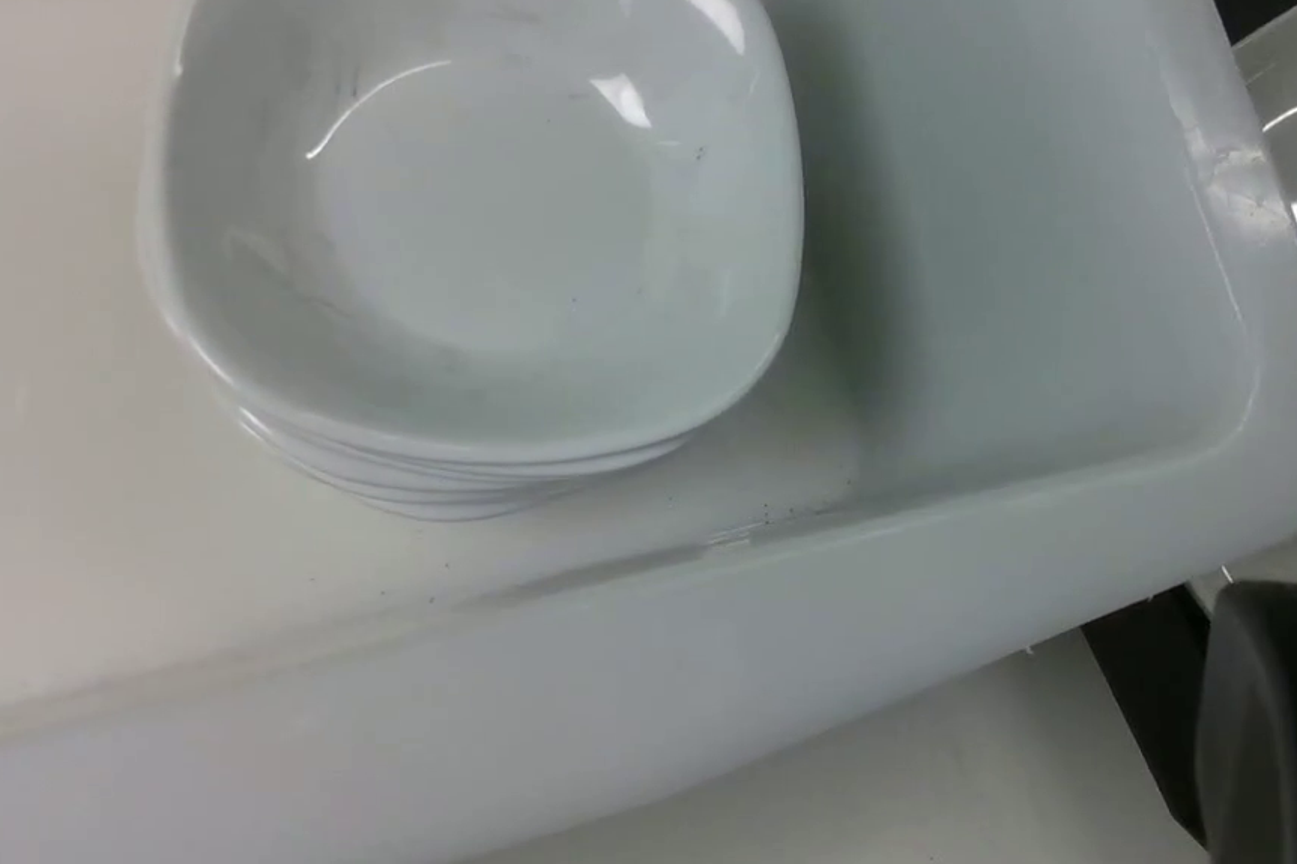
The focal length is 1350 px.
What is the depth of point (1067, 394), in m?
0.270
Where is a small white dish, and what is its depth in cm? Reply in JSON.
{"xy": [474, 212], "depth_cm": 28.2}
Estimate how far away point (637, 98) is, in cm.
29.7
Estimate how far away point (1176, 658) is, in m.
0.336
